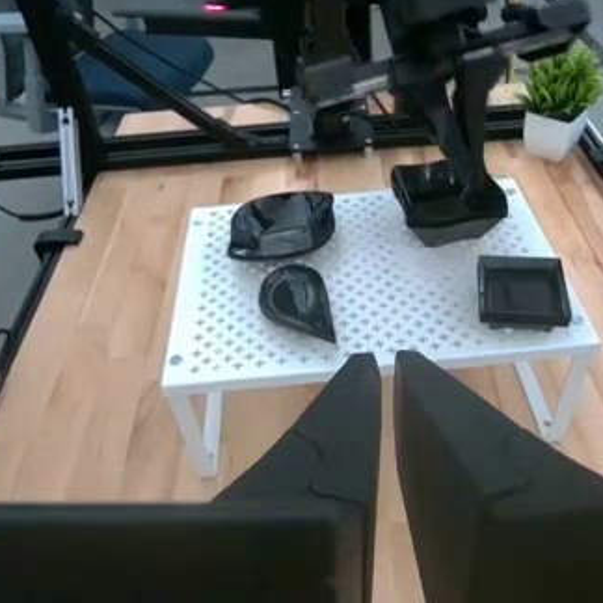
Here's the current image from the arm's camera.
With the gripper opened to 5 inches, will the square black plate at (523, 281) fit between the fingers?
Yep
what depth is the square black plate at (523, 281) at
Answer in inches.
Approximately 18 inches
